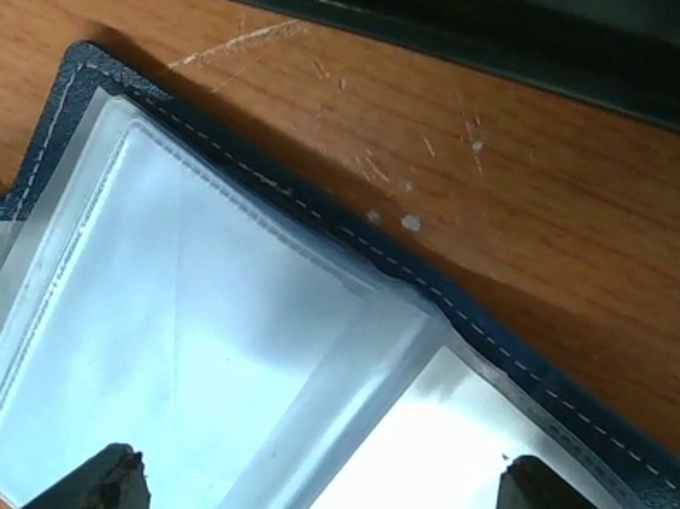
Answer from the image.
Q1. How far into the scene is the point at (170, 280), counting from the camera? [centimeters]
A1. Around 12.0 centimetres.

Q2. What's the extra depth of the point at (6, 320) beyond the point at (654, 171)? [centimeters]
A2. That's about 3.2 centimetres.

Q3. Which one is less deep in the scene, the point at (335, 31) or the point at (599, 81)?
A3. The point at (599, 81) is closer.

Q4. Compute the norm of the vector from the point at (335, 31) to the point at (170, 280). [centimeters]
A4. I get 5.2 centimetres.

